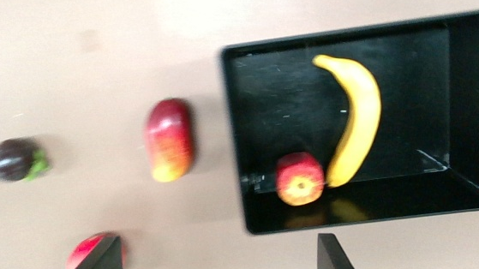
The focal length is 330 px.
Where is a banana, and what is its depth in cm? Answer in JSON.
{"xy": [356, 80], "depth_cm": 44.1}
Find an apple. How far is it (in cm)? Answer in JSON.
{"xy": [300, 173], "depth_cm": 44.5}
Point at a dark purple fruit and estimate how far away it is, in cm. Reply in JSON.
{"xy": [18, 159], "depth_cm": 46.5}
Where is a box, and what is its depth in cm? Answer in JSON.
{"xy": [433, 162], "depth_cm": 49.8}
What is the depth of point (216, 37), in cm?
46.7
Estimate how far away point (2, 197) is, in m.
0.533
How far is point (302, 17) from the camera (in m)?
0.458
